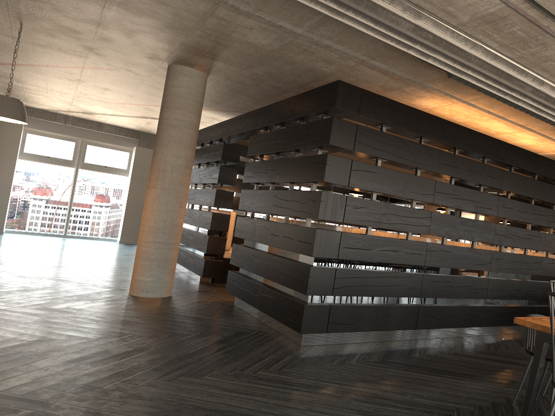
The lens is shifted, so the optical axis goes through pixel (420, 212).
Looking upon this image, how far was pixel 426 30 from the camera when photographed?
3166 mm

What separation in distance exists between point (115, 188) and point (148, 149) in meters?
1.42

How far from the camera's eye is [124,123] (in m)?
11.5

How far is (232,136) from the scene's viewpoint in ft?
23.8

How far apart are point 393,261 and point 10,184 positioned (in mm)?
11000

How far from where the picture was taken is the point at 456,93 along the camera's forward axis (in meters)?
5.66

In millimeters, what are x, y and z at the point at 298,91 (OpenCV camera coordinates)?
(-1766, -1749, 6498)

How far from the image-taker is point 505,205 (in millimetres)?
6432

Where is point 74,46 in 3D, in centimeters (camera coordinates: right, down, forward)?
(-448, -215, 583)

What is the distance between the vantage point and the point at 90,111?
10.4 m

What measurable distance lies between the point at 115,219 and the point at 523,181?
11.6 meters

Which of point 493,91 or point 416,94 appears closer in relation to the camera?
point 493,91

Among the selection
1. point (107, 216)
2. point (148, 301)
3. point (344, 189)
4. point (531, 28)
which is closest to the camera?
point (531, 28)

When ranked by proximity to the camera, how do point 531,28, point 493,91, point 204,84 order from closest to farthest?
point 531,28 → point 493,91 → point 204,84

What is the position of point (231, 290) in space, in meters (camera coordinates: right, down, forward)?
(-2.59, 1.07, 6.18)

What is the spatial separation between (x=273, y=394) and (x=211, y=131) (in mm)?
6201

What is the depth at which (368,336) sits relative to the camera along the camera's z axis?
508 cm

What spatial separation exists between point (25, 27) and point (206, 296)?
3953mm

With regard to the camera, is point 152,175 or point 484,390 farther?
point 152,175

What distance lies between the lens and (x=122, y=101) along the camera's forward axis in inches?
347

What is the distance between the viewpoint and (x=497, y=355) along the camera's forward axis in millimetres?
5312

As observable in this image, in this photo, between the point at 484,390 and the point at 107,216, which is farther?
the point at 107,216

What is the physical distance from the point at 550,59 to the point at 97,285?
21.3 feet
